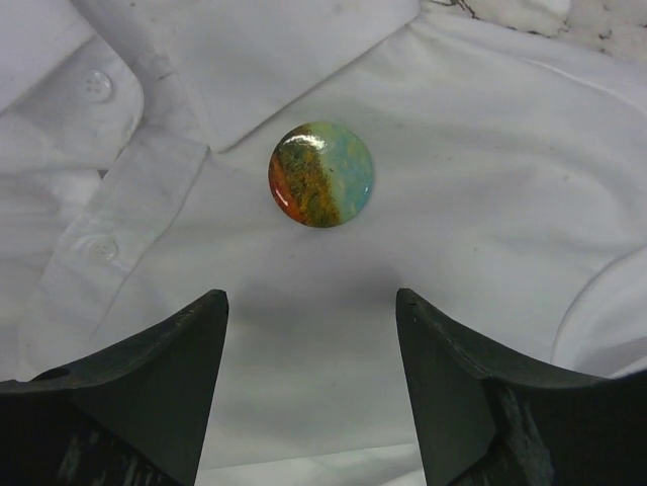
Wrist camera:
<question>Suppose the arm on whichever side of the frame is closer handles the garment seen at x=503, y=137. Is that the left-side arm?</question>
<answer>no</answer>
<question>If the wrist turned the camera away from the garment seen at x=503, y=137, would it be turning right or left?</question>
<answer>left</answer>
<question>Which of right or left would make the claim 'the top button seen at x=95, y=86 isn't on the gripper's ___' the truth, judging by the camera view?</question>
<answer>right</answer>
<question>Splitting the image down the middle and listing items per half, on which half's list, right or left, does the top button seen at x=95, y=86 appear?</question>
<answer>left</answer>
